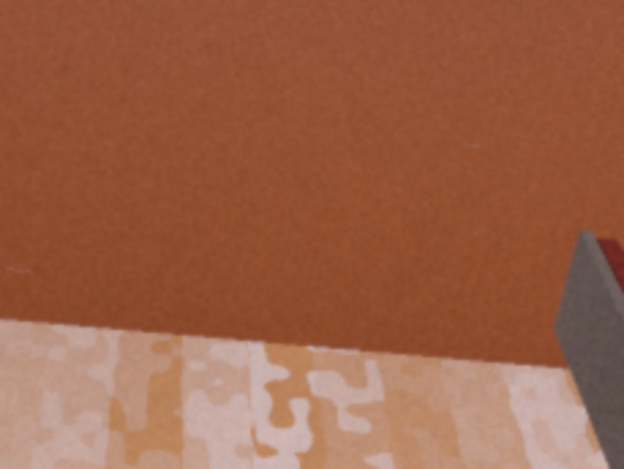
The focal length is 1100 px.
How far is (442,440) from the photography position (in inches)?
21.17

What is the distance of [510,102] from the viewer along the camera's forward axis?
0.48 meters

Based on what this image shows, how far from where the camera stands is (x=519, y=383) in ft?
1.90

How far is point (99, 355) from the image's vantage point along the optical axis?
21.11 inches

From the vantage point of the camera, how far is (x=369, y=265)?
537mm

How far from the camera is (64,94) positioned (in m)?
0.46

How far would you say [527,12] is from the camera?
0.46 m
